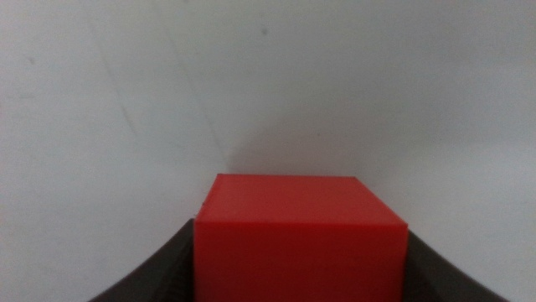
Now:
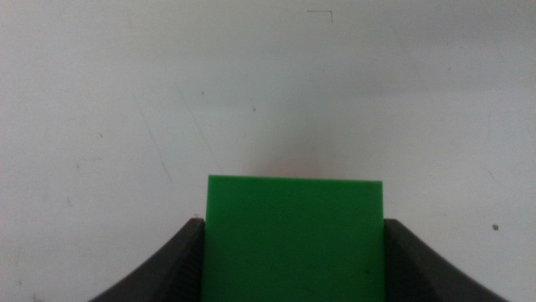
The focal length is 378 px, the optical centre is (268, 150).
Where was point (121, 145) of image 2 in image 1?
[63, 78]
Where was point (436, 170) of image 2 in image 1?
[523, 138]
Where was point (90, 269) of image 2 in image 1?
[27, 251]
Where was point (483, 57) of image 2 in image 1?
out of view
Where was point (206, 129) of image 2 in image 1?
[190, 60]
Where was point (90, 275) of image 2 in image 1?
[28, 258]
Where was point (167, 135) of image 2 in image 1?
[131, 66]
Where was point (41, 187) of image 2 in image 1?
out of view
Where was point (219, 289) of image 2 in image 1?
moved
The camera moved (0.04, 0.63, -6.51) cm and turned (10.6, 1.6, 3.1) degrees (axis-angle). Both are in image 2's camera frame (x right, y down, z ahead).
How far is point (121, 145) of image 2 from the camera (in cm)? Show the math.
Match in image 1: (63, 78)
Lens distortion: small
Corrected for the turn = (63, 78) rotated by (-10.6, -1.6, -3.1) degrees = (51, 160)
Disparity in x = 51 - 121 = -70 px
Pixels from centre = 51 - 268 = -217 px
Depth = (focal length × move right - pixels from centre × move ahead) / disparity = (378 × 0.04 - (-217) × (-6.51)) / (-70) = (15.12 - 1412.67) / (-70) = -1397.55 / (-70) = 20.0 cm
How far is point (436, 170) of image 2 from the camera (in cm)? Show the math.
Match in image 1: (523, 138)
Lens distortion: small
Corrected for the turn = (523, 138) rotated by (-10.6, -1.6, -3.1) degrees = (511, 194)
Disparity in x = 511 - 436 = 75 px
Pixels from centre = 511 - 268 = 243 px
Depth = (focal length × move right - pixels from centre × move ahead) / disparity = (378 × 0.04 - 243 × (-6.51)) / 75 = (15.12 - (-1581.93)) / 75 = 1597.05 / 75 = 21.3 cm
